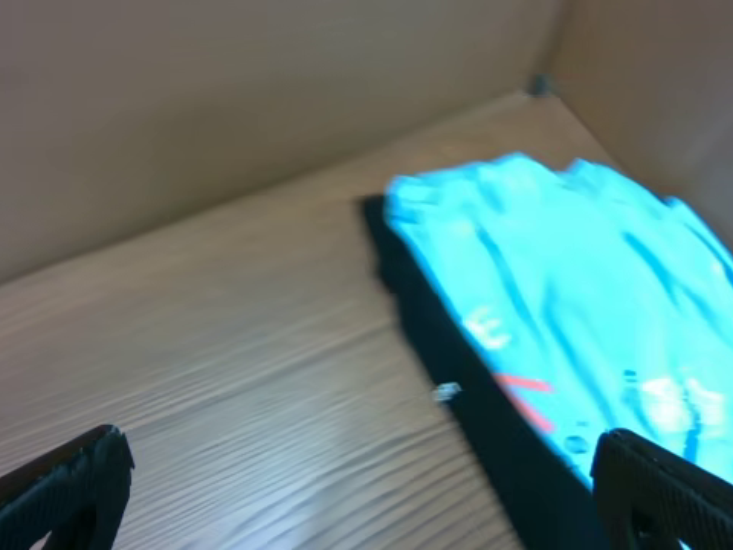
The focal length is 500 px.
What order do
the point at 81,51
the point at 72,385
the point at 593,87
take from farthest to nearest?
the point at 593,87 → the point at 72,385 → the point at 81,51

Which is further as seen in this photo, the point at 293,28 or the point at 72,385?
the point at 72,385

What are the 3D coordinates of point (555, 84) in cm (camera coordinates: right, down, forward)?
(20.6, -20.8, 54.1)

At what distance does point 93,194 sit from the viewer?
385mm

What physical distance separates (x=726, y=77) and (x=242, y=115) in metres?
0.378

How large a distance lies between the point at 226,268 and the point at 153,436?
145 millimetres

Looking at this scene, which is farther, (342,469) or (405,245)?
(405,245)

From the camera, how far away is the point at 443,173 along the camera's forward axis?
1.570 feet

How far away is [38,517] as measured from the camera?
6.9 centimetres

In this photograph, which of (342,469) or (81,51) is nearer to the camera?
(81,51)

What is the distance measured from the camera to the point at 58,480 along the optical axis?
2.89 inches

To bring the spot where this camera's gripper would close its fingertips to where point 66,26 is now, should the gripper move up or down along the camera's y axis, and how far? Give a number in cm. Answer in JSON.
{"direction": "up", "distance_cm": 17.4}

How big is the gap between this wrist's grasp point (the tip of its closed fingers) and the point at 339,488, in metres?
0.283

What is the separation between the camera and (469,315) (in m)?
0.399

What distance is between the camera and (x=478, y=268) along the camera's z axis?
1.374 ft

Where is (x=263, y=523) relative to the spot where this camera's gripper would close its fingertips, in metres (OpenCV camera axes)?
(-0.070, 0.136, 0.244)

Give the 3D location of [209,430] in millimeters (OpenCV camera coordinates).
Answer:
(-116, 115, 365)

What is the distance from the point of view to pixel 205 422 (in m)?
0.367

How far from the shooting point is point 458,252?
424mm

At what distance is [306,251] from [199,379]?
0.458 ft

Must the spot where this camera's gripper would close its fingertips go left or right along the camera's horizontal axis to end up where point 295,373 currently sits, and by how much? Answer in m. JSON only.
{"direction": "left", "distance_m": 0.054}

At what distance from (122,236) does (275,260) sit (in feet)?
0.455

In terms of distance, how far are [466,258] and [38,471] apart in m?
0.377

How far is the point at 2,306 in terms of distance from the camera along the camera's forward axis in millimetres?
401

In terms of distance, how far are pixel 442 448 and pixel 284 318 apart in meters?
0.160

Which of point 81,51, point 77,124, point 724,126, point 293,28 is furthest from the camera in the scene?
point 724,126

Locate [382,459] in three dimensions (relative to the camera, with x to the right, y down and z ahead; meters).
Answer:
(0.012, 0.134, 0.362)
